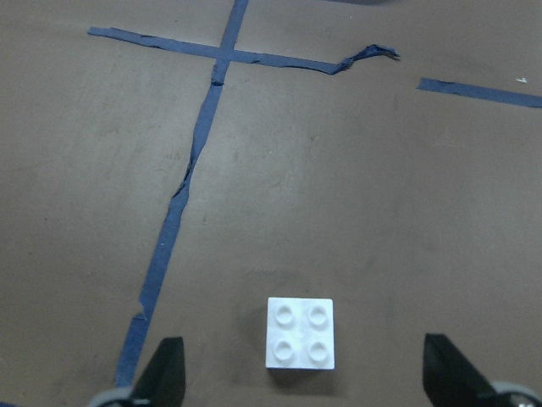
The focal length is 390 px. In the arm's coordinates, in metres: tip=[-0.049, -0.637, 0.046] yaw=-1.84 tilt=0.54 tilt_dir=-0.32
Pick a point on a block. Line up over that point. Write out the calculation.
Block: at (300, 322)
Spot straight below the gripper: (297, 350)
Gap right in the image ≈ 0.002 m
Gap up in the image ≈ 0.012 m
Image right, in the arm's axes = (cos(yaw), sin(yaw)) = (cos(-1.84), sin(-1.84)) = (-0.266, -0.964)
Image up, in the arm's axes = (-sin(yaw), cos(yaw)) = (0.964, -0.266)
Move = gap right · image right + gap up · image up = 0.002 · (-0.266, -0.964) + 0.012 · (0.964, -0.266) = (0.011, -0.005) m
Target = tip + move = (-0.049, -0.637) + (0.011, -0.005) = (-0.038, -0.642) m
Length of the move = √(0.011² + (-0.005)²) = 0.012 m
Already lined up (within 0.02 m)? 0.012 < 0.02, so yes
